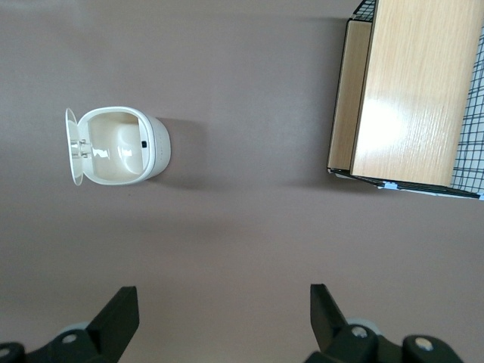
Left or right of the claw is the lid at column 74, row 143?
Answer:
Left.
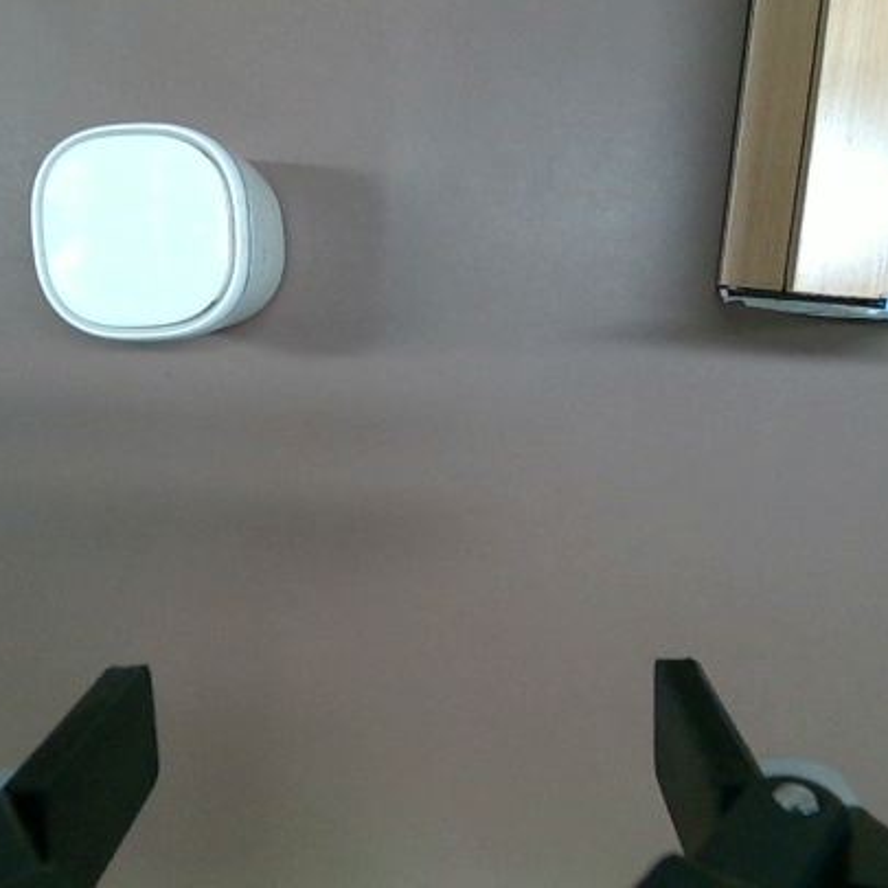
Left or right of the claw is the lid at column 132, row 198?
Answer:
Left.
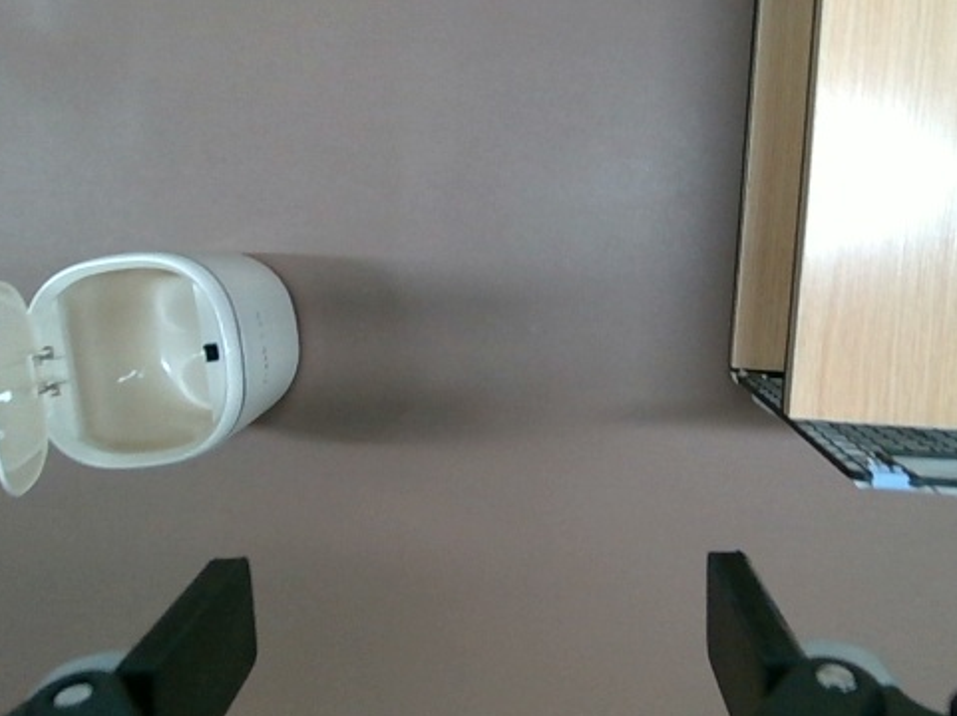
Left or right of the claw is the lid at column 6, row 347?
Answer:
Left.
